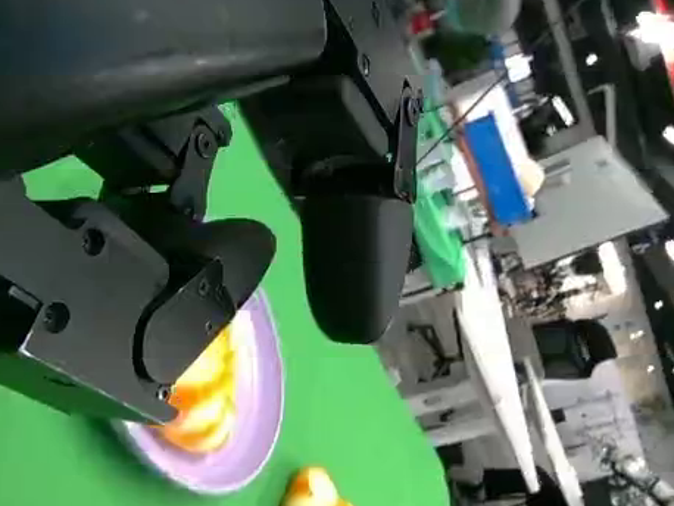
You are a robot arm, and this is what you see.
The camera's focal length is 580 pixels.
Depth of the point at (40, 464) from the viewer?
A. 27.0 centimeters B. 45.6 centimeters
A
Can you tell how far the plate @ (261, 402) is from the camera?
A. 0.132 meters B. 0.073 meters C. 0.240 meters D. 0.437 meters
D
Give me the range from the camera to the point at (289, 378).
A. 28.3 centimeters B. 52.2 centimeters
B
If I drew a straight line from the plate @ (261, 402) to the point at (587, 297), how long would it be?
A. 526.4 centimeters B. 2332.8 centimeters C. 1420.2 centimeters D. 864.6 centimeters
A
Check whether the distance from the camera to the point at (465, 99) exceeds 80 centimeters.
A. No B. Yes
B
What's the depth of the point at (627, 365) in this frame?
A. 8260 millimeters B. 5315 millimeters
B
